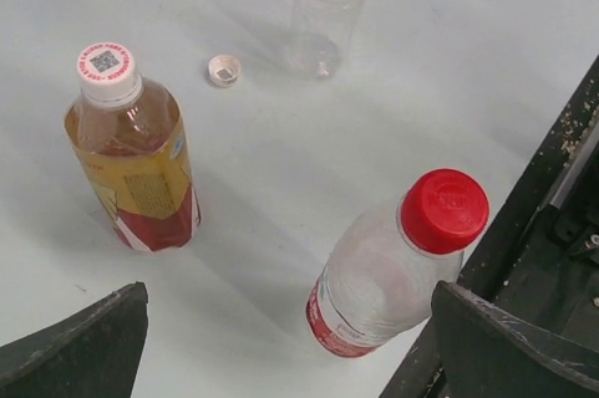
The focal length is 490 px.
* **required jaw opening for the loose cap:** 3.2 centimetres.
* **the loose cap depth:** 47.7 centimetres.
